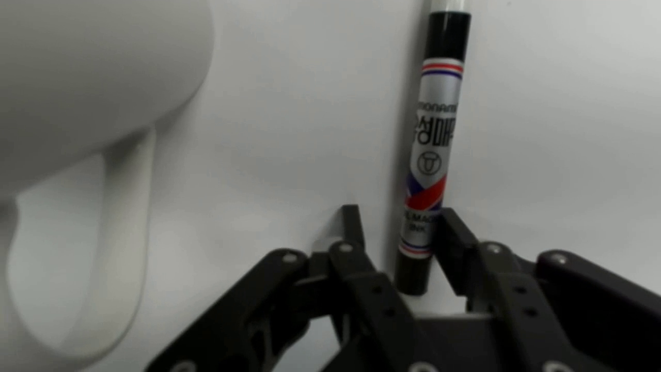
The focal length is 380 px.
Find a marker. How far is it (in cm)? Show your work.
Position in the image: (441, 74)
Edges: (413, 144), (449, 149)
Span in pixels = √((449 − 413)² + (149 − 144)²) = 36 px
Actual span ≈ 1.4 cm
Distance from the camera = focal length × actual span / span in pixels = 380 × 1.4 / 36 = 14.8 cm
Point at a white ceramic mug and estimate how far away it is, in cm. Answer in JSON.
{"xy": [106, 60], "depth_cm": 6.8}
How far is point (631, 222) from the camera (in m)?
0.177
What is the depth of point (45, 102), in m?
0.053
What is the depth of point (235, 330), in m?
0.089
